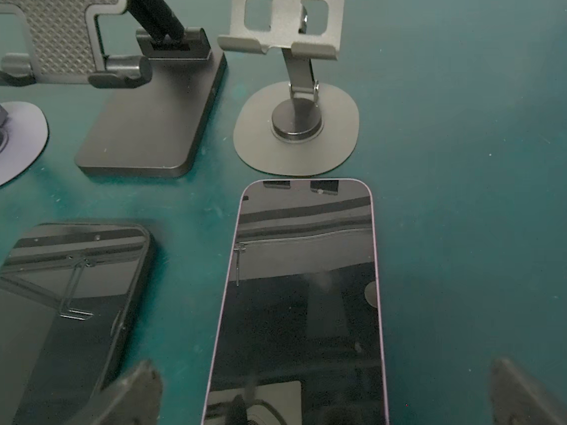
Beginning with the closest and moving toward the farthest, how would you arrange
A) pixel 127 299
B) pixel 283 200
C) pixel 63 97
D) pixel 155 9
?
pixel 127 299 → pixel 283 200 → pixel 155 9 → pixel 63 97

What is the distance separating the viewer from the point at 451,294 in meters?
0.161

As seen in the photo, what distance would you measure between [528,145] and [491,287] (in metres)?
0.104

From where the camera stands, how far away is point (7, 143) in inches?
9.42

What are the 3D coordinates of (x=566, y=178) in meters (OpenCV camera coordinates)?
(0.172, -0.019, 0.189)

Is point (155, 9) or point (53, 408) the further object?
point (155, 9)

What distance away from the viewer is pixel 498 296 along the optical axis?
0.158 meters

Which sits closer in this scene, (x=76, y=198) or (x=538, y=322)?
(x=538, y=322)

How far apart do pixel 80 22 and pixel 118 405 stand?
0.154 meters

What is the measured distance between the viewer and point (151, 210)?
201 mm

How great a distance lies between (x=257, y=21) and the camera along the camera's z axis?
0.573 ft

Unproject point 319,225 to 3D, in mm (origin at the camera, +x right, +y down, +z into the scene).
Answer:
(21, 6, 186)

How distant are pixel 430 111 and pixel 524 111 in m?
0.066

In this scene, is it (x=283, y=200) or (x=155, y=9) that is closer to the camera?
(x=283, y=200)

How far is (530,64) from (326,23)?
0.192 metres

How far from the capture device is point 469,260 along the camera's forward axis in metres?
0.169

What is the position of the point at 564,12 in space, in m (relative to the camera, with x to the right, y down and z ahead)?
(0.261, -0.173, 0.281)

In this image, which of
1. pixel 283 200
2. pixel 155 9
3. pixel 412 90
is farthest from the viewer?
pixel 412 90

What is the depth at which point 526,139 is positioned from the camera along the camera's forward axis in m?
0.207

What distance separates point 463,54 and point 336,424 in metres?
0.266

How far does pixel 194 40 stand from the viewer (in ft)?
0.834

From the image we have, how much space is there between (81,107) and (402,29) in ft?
0.875

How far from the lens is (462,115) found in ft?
0.731
